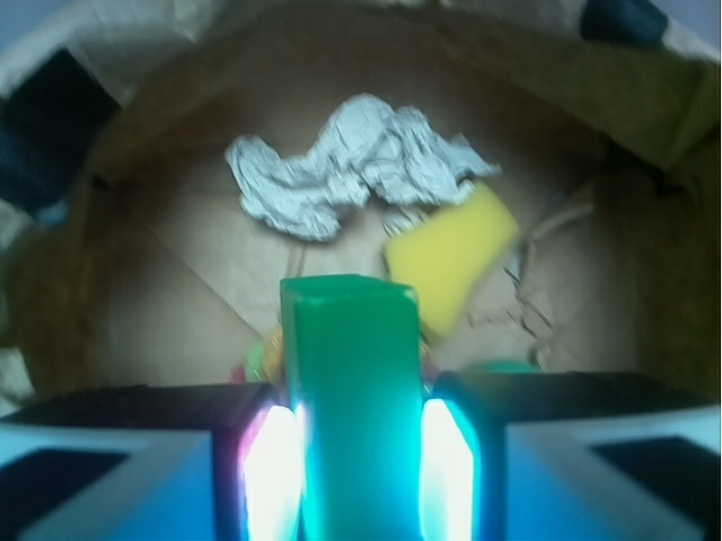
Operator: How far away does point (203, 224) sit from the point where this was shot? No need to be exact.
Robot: approximately 169 mm
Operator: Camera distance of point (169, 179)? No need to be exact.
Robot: approximately 166 mm
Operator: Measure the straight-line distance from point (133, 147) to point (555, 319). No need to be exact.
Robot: approximately 195 mm
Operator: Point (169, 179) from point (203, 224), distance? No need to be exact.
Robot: approximately 25 mm
